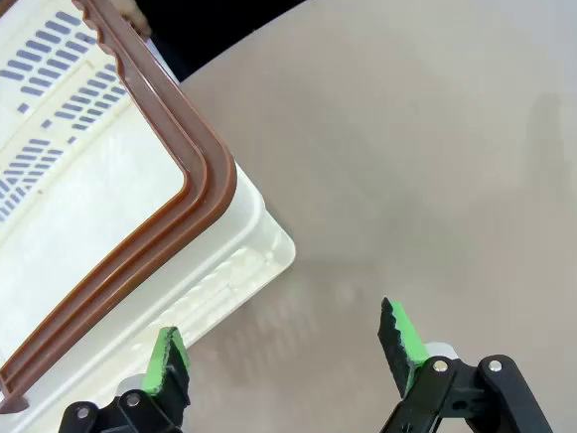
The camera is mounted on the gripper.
Input: Work out whether the point at [530, 366] or the point at [127, 172] is the more distant one.
Output: the point at [127, 172]
Input: What's the camera's distance to the point at [559, 246]?
Output: about 10.9 inches
Input: Work out how far the point at [493, 257] is from the camera's viewpoint.
Output: about 11.2 inches
Input: How far is it from the point at [340, 273] over to the point at [127, 172]?
Output: about 9.2 inches
Input: Depth estimate for the point at [340, 273], please.
Output: about 11.8 inches
Input: How far is the point at [334, 185] from me, looking through this camera?
Output: about 12.5 inches
